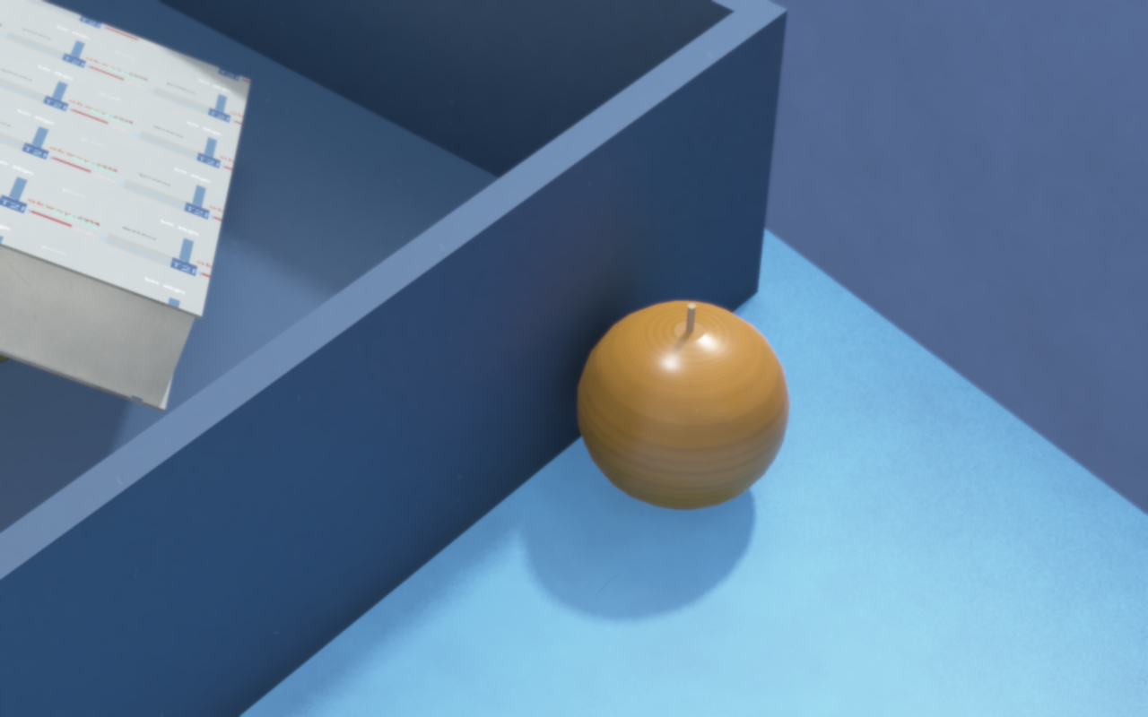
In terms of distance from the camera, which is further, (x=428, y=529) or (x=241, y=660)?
(x=428, y=529)

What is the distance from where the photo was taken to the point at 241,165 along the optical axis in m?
1.065

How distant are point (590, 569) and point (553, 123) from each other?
19.0 cm

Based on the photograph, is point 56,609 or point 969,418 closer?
point 56,609

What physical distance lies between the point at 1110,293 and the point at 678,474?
0.615m

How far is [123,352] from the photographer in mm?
831

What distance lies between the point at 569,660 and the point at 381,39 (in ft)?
0.942

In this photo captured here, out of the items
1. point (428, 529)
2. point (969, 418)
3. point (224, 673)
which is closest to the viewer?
point (224, 673)

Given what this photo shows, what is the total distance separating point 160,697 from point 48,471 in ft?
0.456

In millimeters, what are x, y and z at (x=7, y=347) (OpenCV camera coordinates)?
(-163, -3, 829)

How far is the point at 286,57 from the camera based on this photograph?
3.642ft

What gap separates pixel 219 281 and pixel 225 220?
1.39 inches

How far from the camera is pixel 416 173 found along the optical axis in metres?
1.065

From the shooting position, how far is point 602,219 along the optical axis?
0.908m

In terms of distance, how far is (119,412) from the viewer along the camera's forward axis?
959 millimetres

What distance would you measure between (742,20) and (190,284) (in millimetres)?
212

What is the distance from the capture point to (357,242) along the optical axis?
1.033m

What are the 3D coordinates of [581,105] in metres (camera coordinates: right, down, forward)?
(0.003, -0.089, 1.016)

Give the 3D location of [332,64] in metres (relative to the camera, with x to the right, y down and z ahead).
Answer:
(-0.092, -0.111, 1.094)

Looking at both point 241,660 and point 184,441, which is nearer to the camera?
point 184,441

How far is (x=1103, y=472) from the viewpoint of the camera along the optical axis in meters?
1.526

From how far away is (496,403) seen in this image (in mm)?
906

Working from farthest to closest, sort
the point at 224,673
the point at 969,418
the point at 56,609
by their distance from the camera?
the point at 969,418 → the point at 224,673 → the point at 56,609
